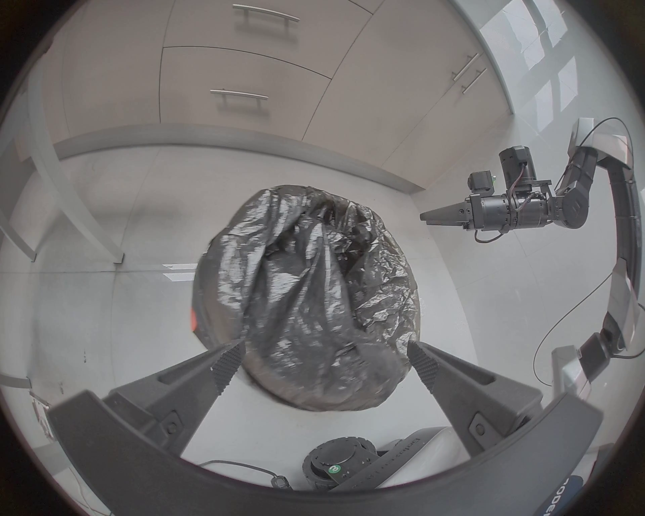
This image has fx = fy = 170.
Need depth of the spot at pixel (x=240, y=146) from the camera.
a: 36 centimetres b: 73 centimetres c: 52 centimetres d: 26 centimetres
c
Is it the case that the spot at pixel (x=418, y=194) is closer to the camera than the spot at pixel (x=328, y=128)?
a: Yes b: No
b
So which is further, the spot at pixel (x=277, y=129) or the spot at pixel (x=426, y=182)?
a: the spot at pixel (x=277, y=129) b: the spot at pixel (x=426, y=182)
b
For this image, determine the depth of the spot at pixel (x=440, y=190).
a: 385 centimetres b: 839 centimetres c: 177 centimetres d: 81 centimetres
d
